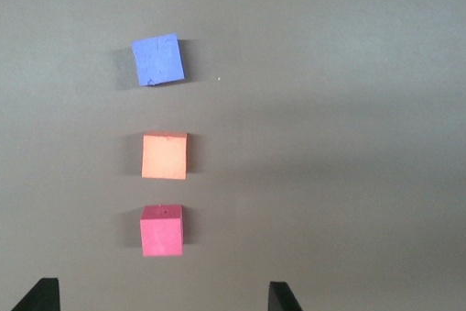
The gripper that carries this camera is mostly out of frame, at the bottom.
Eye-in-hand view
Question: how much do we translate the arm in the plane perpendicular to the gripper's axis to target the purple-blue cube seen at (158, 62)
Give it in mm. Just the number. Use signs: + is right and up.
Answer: [-27, 173]

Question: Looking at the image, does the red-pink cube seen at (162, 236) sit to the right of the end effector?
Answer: No

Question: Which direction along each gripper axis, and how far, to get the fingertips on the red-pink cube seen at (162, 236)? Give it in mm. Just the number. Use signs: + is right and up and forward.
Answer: [-27, -73, 362]

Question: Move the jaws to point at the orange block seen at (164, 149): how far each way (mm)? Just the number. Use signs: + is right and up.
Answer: [-22, 58]

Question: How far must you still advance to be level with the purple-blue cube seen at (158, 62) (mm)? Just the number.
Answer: 322

